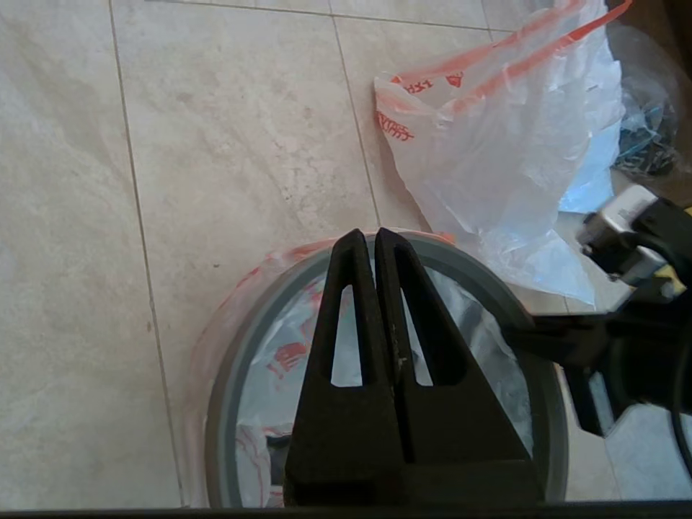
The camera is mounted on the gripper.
How far is the bin at <548, 423> from me, looking through this camera? -> The bin at <548, 423> sits about 13.3 in away.
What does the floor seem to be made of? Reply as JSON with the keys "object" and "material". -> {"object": "floor", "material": "stone or ceramic tile"}
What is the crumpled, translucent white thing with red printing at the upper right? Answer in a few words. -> A plastic bag
From the camera, how far is the spot at pixel <624, 51>? -> Looks like 34.1 in.
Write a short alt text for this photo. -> A black gripper hovers over a round, grey-rimmed bin lined with a plastic bag on a beige tiled floor.
Where along the depth axis is the spot at pixel <62, 206>, counting from the camera? -> The spot at pixel <62, 206> sits about 20.0 in away.
